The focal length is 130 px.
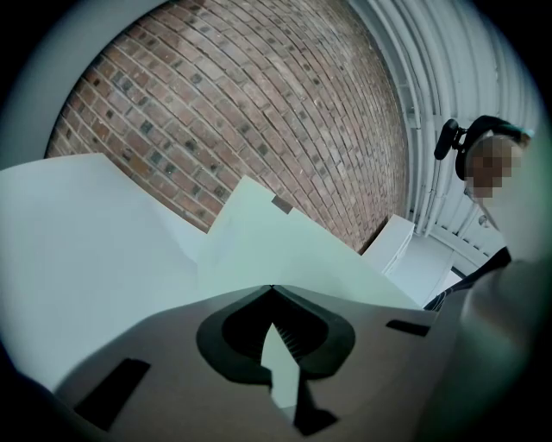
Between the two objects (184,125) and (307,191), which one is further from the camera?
(307,191)

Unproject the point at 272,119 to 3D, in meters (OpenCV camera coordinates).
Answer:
(-0.004, -0.389, 0.428)

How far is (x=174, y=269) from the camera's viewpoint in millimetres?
261

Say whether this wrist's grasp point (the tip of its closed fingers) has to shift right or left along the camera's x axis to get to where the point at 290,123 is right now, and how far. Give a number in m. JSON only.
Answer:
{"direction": "right", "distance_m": 0.058}

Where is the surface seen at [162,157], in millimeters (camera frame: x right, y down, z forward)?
(-381, -214, 336)

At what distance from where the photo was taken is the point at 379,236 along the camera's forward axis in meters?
1.114

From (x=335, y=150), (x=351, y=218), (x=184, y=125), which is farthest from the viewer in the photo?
(x=351, y=218)

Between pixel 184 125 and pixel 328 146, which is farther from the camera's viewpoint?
pixel 328 146

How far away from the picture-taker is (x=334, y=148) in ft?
1.918

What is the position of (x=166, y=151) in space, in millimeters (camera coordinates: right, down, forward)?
(-364, -233, 335)

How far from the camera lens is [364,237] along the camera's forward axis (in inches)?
44.97

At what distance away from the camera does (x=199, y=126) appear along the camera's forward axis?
347 mm

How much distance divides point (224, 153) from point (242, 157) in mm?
68

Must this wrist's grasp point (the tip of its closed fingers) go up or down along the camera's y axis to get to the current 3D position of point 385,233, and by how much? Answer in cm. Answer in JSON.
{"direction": "down", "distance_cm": 8.4}

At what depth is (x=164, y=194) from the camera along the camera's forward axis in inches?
15.24

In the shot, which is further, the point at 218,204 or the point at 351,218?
the point at 351,218

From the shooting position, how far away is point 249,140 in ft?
1.421

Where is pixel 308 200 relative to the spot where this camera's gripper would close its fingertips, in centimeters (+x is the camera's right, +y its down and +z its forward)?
(17.0, -15.5, 54.9)

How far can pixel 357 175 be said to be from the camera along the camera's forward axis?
0.736 meters

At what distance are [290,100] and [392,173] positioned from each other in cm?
115.3

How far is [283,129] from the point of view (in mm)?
459

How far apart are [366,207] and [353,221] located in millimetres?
176

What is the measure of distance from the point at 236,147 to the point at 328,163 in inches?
17.89

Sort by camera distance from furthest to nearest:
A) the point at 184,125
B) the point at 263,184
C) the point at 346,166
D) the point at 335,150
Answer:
the point at 346,166, the point at 335,150, the point at 263,184, the point at 184,125

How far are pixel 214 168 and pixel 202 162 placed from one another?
4.8 centimetres

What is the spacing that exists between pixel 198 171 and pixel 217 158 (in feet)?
0.270

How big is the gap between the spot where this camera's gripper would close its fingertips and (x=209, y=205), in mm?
462
